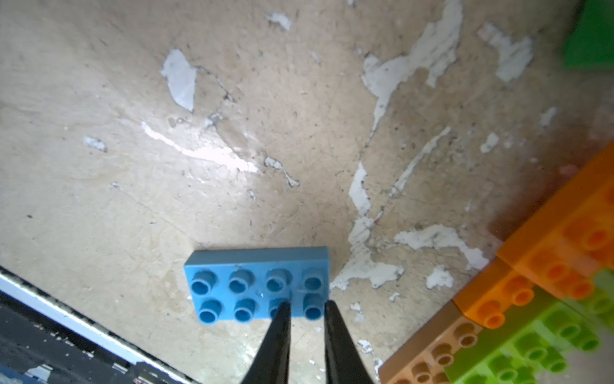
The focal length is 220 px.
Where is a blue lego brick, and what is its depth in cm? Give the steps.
Location: (241, 283)
Endpoints: (256, 249), (258, 318)
Size in pixels = √((258 − 256)² + (318 − 249)²) = 69 px
Real size ≈ 3.1 cm
Depth = focal length × real size / size in pixels = 220 × 3.1 / 69 = 9.9 cm
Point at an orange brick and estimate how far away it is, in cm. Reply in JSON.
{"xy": [499, 288], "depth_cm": 10.1}
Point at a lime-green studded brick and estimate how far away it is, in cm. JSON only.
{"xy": [521, 348], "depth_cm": 9.9}
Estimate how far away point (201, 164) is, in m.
0.09
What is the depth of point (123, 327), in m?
0.12
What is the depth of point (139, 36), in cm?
7.1
